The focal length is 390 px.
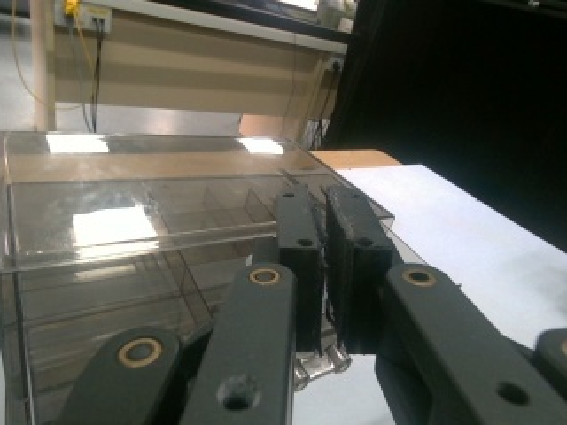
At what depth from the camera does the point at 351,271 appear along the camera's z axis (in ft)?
0.265

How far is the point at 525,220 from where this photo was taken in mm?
1127

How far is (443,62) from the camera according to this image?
1309 millimetres

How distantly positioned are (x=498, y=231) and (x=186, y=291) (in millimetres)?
540

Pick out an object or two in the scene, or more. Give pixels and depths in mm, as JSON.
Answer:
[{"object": "metal clasp", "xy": [316, 363], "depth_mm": 171}, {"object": "box", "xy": [123, 220], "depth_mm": 190}]

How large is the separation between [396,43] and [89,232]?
140.1 cm

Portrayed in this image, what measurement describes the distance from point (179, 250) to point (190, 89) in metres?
1.593

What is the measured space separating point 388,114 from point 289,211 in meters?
1.481

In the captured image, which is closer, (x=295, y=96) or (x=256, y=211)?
(x=256, y=211)

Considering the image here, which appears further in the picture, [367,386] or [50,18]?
[50,18]

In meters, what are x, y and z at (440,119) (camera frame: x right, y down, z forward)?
(0.541, -0.321, 1.331)

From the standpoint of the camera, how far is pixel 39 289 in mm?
161

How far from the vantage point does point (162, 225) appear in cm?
19.4

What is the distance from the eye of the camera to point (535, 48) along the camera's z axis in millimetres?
1080

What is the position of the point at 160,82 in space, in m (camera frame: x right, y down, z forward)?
(-0.508, -0.536, 1.574)

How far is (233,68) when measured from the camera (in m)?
1.670

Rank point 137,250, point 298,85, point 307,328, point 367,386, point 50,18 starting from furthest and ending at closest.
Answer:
1. point 298,85
2. point 50,18
3. point 367,386
4. point 137,250
5. point 307,328

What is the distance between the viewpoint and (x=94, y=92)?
1.483 metres
